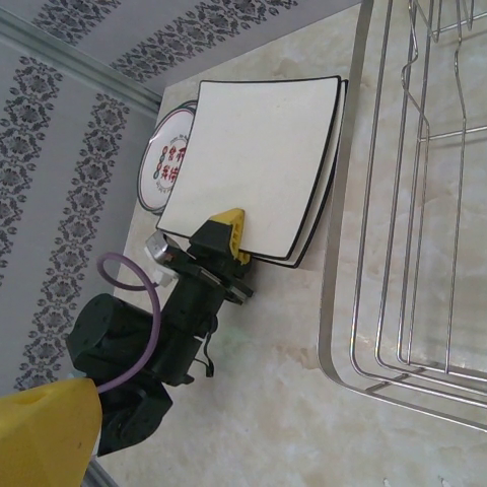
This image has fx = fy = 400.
Is the dish rack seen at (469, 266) inside 20cm of the manipulator's finger tips? -> nope
